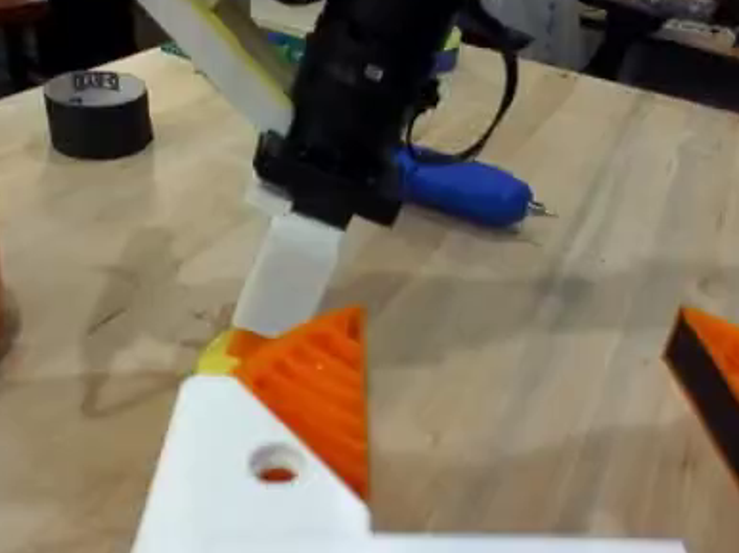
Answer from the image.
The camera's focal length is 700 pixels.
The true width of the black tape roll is 81 mm.
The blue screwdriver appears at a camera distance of 559 mm.
